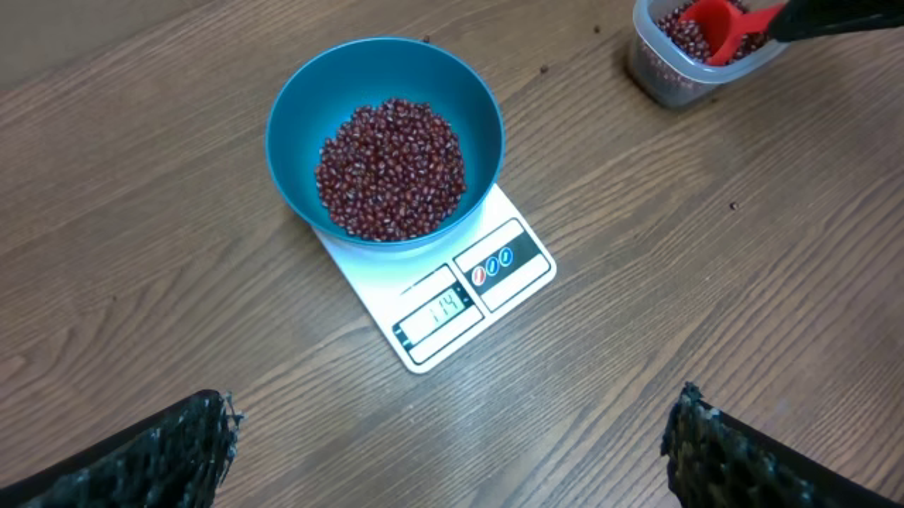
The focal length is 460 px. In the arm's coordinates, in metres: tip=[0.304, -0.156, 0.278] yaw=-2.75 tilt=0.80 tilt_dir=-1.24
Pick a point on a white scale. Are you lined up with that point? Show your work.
White scale: at (438, 289)
Going straight down, the gripper lands at: (426, 417)
Offset right in the image ~ 0.006 m
Offset up in the image ~ 0.098 m
Image right, in the arm's axes = (cos(yaw), sin(yaw)) = (cos(-2.75), sin(-2.75)) = (-0.924, -0.382)
Image up, in the arm's axes = (-sin(yaw), cos(yaw)) = (0.382, -0.924)
Move = offset right * image right + offset up * image up = 0.006 * (-0.924, -0.382) + 0.098 * (0.382, -0.924) = (0.032, -0.093) m
Goal = tip + move = (0.304, -0.156) + (0.032, -0.093) = (0.336, -0.249) m
Distance to move = sqrt(0.032**2 + (-0.093)**2) = 0.098 m
Lined up (within 0.02 m)? 0.098 >= 0.02, so no
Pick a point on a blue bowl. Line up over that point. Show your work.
Blue bowl: at (369, 71)
Going straight down, the gripper lands at: (426, 417)
Offset right in the image ~ -0.056 m
Offset up in the image ~ 0.260 m
Image right, in the arm's axes = (cos(yaw), sin(yaw)) = (cos(-2.75), sin(-2.75)) = (-0.924, -0.382)
Image up, in the arm's axes = (-sin(yaw), cos(yaw)) = (0.382, -0.924)
Move = offset right * image right + offset up * image up = -0.056 * (-0.924, -0.382) + 0.260 * (0.382, -0.924) = (0.151, -0.219) m
Goal = tip + move = (0.304, -0.156) + (0.151, -0.219) = (0.455, -0.375) m
Distance to move = sqrt(0.151**2 + (-0.219)**2) = 0.266 m
Already lined up (within 0.02 m)? 0.266 >= 0.02, so no
